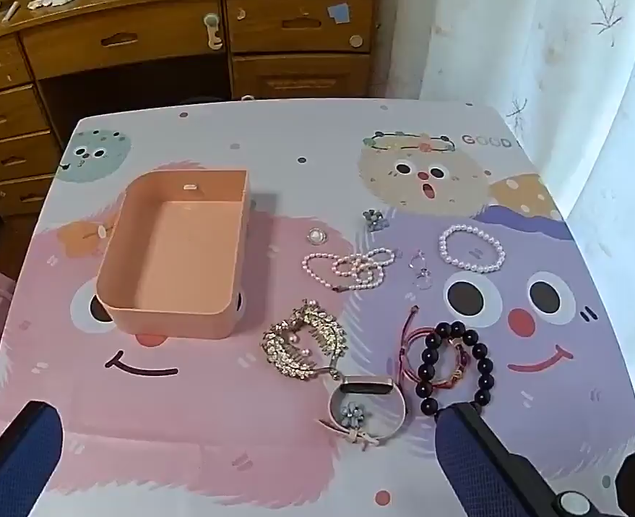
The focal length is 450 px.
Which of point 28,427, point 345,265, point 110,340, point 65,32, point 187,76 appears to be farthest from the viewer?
point 187,76

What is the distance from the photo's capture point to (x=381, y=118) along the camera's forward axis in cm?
61.7

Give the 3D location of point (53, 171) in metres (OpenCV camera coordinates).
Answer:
(-0.759, -0.266, 1.118)

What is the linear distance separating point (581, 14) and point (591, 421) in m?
0.436

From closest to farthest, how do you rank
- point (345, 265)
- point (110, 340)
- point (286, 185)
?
point (110, 340)
point (345, 265)
point (286, 185)

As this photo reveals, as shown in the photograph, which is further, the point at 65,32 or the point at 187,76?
the point at 187,76

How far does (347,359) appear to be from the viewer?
0.388 metres

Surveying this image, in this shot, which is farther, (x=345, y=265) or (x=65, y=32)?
(x=65, y=32)

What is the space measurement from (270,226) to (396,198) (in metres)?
0.154

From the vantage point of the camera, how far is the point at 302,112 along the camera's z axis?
0.614m

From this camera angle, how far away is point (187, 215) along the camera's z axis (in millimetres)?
477

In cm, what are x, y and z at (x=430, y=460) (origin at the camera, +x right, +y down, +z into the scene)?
(10.0, 16.5, 33.5)

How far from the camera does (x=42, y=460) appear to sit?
8.0 centimetres

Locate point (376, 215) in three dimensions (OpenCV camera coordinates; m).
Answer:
(0.065, -0.047, 0.481)

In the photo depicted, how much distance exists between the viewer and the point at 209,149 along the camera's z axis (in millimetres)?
554

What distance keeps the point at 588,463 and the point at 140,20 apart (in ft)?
3.563

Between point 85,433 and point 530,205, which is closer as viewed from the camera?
point 85,433

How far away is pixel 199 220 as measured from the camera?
473 mm

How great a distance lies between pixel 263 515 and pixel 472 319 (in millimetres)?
266

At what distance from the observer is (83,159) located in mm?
537

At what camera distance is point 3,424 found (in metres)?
0.314

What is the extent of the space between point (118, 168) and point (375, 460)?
17.97 inches

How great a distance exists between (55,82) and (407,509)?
119.8cm
